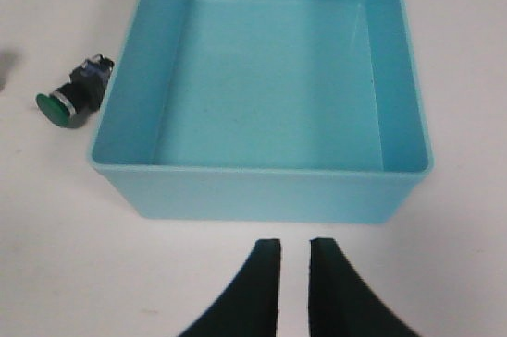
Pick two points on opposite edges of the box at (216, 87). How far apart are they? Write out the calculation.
Real size ≈ 23.4 cm
Edges: (109, 87), (416, 87)
Size in pixels = 416 − 109 = 307 px
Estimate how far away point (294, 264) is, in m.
0.381
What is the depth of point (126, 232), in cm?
38.9
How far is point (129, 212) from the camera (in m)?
0.399
